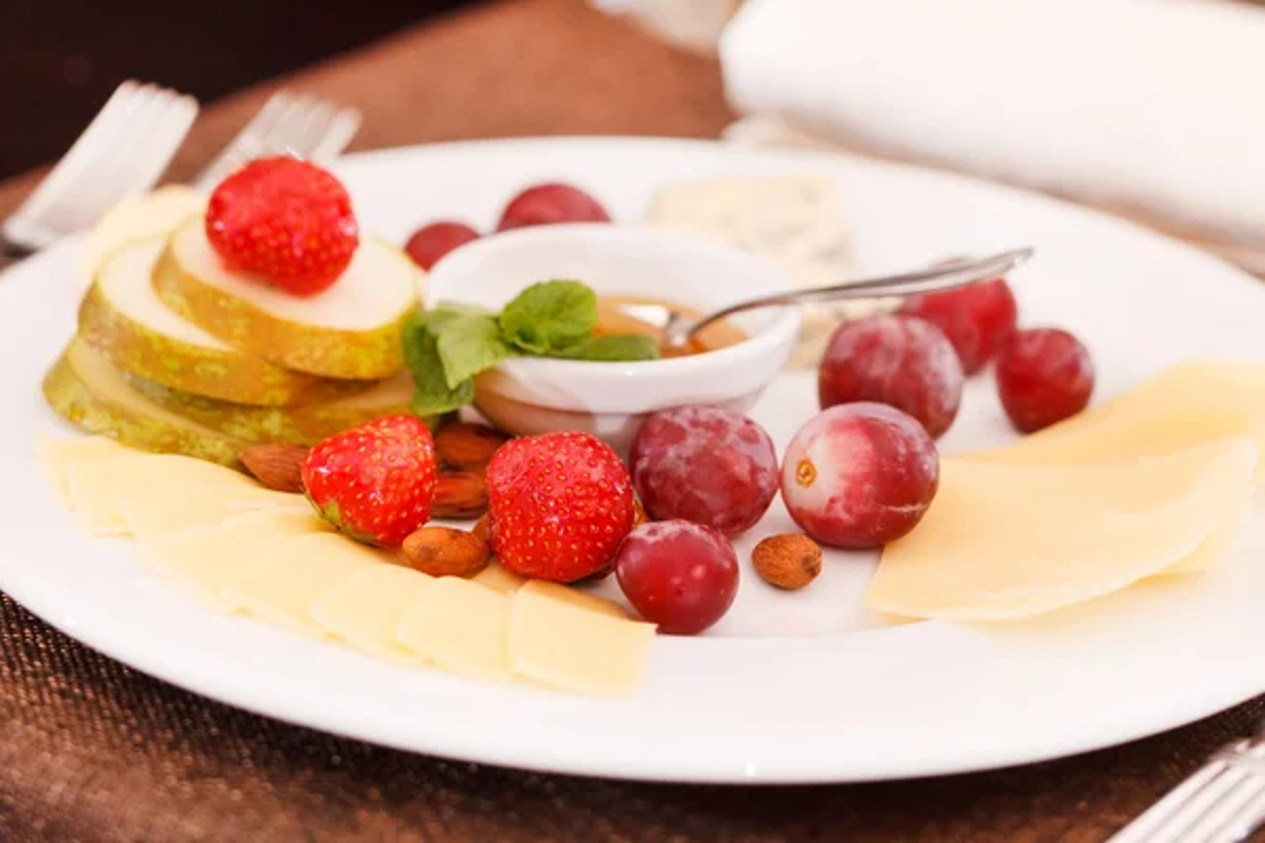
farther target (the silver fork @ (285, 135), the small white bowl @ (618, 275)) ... silver fork
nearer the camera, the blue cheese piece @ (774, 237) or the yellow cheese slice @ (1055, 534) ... yellow cheese slice
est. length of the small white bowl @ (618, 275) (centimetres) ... 7
